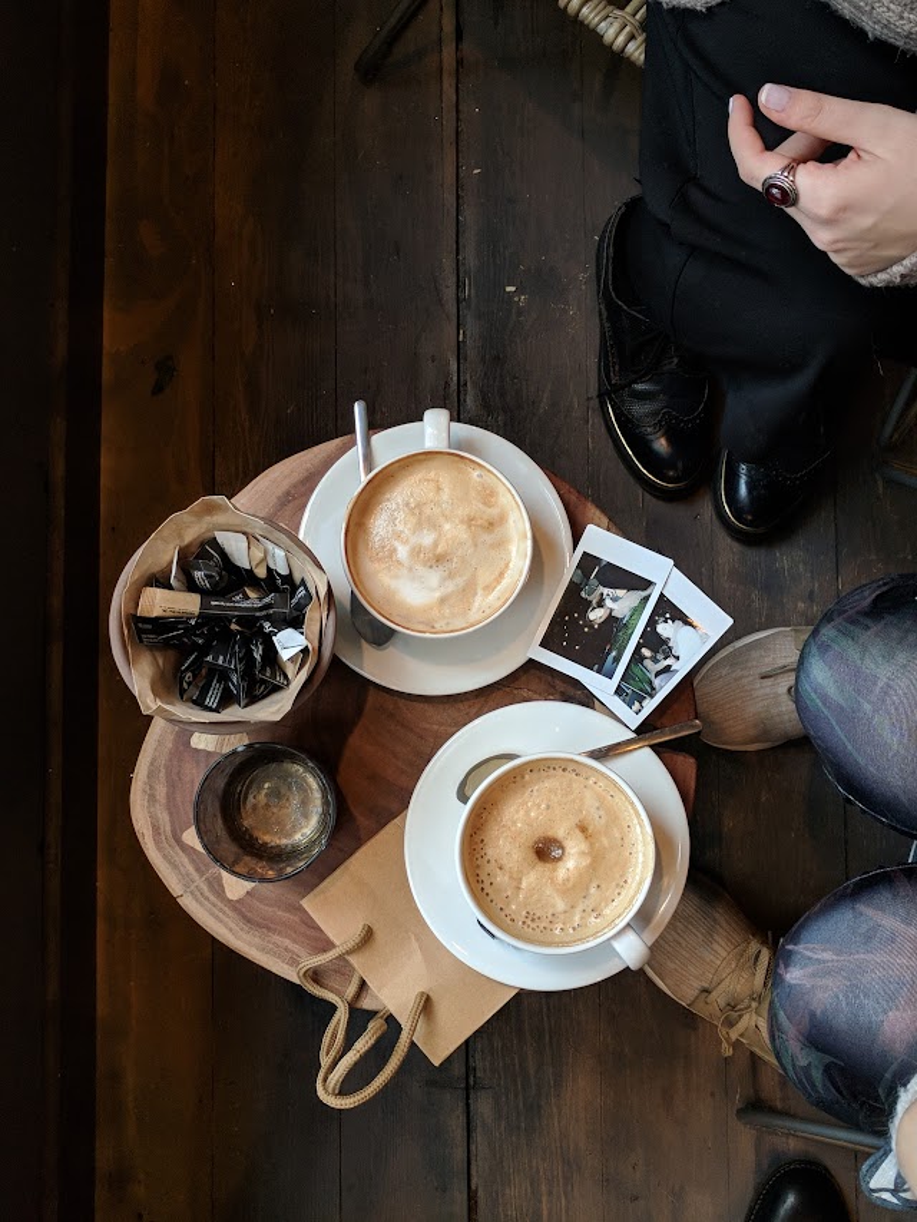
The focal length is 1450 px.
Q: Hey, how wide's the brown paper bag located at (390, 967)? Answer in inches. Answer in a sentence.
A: The brown paper bag located at (390, 967) is roughly 5.3in across.
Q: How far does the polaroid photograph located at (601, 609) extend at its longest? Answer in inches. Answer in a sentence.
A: Along its longest axis, the polaroid photograph located at (601, 609) measures 3.4in.
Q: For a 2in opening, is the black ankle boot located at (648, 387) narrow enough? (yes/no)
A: No
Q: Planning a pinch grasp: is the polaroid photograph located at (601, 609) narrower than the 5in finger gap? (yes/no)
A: Yes
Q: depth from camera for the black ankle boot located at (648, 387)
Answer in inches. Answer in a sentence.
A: Seen from the camera, the black ankle boot located at (648, 387) lies at a depth of 44.7in.
